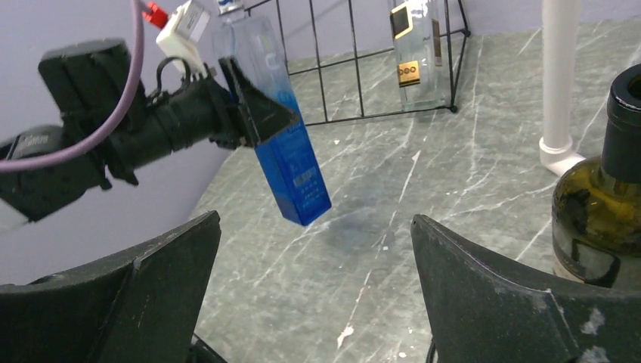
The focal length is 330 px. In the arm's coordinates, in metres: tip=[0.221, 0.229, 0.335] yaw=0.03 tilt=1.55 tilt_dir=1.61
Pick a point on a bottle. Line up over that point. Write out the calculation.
Bottle: pixel (597, 192)
Spot straight below the gripper: (469, 351)
Offset right in the image ≈ 0.130 m
Offset up in the image ≈ 0.039 m
Image right, in the arm's axes = (cos(yaw), sin(yaw)) = (cos(0.03), sin(0.03)) = (1.000, 0.030)
Image up, in the arm's axes = (-sin(yaw), cos(yaw)) = (-0.030, 1.000)
Move = offset right × image right + offset up × image up = 0.130 × (1.000, 0.030) + 0.039 × (-0.030, 1.000) = (0.129, 0.043) m
Goal = tip + move = (0.221, 0.229) + (0.129, 0.043) = (0.350, 0.272) m
Distance to move = √(0.129² + 0.043²) = 0.136 m
Lined up to begin with (within 0.02 m)? 0.136 ≥ 0.02, so no
